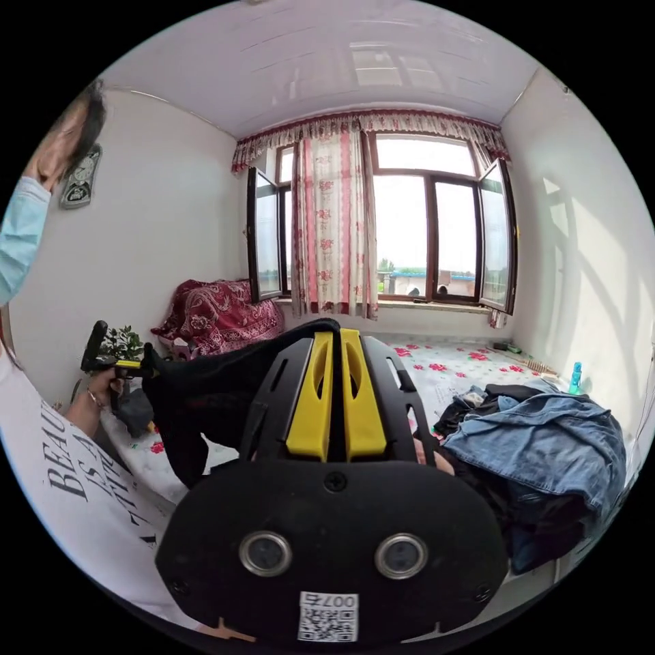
What distance separates the point at (211, 331) from the point at (355, 222) in m? Tell me briefly. -> Somewhere around 2.04 meters.
Is the point at (440, 341) more than 1.6 meters from where the picture was taken? Yes or no? -> Yes
please estimate depth for the point at (420, 292)
I need it in m. Tell me briefly. -> 2.48 meters or so.
What's the distance from my viewpoint to the point at (244, 176) in m? Tell me briefly. -> The point at (244, 176) sits about 2.23 meters away.
distance from the point at (440, 341) to the point at (419, 329) in m? Tell me briefly. -> About 0.33 meters apart.
What is the depth value of the point at (211, 331) in m? Tell me briefly. -> I'd estimate 1.64 meters.
